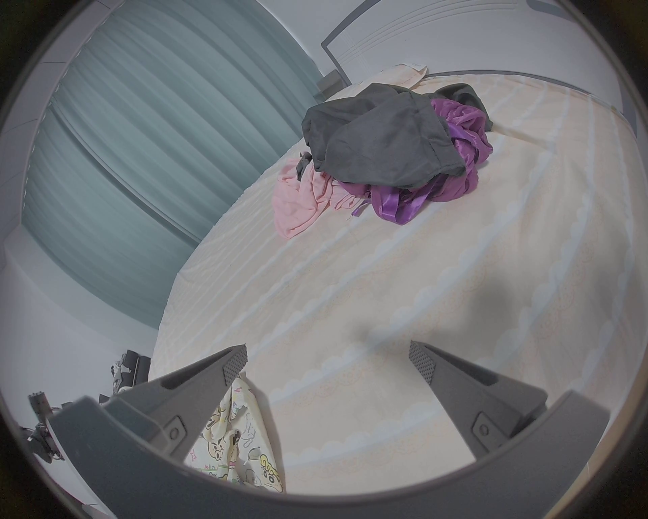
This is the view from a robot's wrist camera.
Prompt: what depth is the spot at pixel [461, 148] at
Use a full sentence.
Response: Along the camera's viewing axis, the spot at pixel [461, 148] is 13.7cm out.

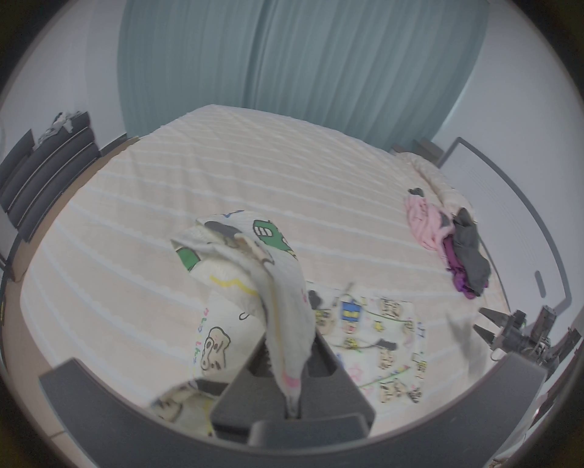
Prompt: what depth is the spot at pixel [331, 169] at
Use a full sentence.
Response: Along the camera's viewing axis, the spot at pixel [331, 169] is 55.2cm out.

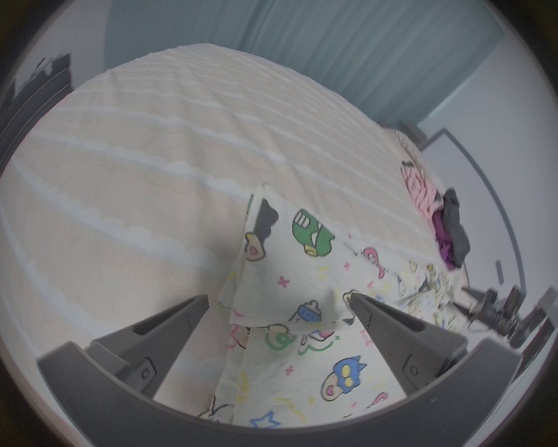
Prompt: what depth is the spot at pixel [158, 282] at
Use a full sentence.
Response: Along the camera's viewing axis, the spot at pixel [158, 282] is 8.7cm out.

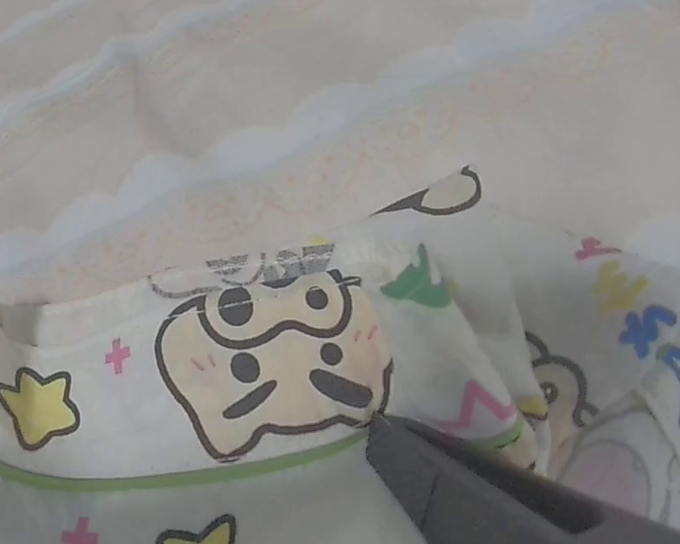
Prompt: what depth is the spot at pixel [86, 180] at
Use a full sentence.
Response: Along the camera's viewing axis, the spot at pixel [86, 180] is 12.8cm out.

